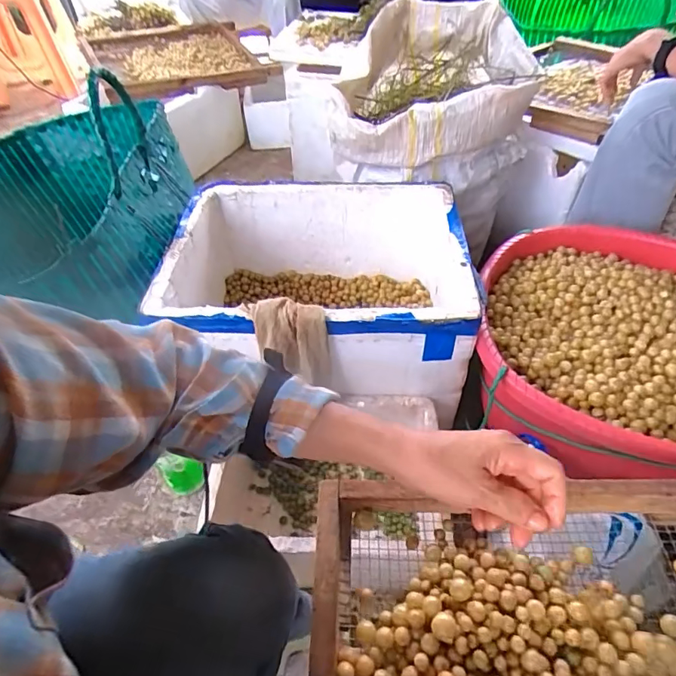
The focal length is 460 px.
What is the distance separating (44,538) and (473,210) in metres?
0.931

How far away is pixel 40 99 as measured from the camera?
82.48 inches

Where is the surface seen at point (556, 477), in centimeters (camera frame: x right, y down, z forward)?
(15.3, 9.7, 32.5)

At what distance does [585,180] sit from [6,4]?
8.329 feet

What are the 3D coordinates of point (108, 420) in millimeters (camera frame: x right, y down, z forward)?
(-140, 50, 283)

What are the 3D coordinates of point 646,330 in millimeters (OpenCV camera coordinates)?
(454, -12, 683)

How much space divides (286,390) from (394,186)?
0.624 meters

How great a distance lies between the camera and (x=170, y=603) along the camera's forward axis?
1.035 ft

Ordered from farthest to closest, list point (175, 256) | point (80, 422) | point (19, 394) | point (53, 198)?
1. point (53, 198)
2. point (175, 256)
3. point (80, 422)
4. point (19, 394)

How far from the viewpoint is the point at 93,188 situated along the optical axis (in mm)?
1156

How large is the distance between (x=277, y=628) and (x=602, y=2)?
6.197 ft

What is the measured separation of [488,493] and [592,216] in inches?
32.49

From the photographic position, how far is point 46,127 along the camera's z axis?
1.073m

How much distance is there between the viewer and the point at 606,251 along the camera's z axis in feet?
2.781

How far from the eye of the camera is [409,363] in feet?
2.347

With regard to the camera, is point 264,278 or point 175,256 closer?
point 175,256

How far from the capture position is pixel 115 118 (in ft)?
3.471

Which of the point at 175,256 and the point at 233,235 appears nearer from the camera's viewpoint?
the point at 175,256

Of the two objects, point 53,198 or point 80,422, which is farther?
point 53,198

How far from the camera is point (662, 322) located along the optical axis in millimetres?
682

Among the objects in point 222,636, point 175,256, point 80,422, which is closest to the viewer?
point 80,422

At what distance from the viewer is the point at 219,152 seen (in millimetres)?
1816

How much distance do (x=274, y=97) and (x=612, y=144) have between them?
3.875ft
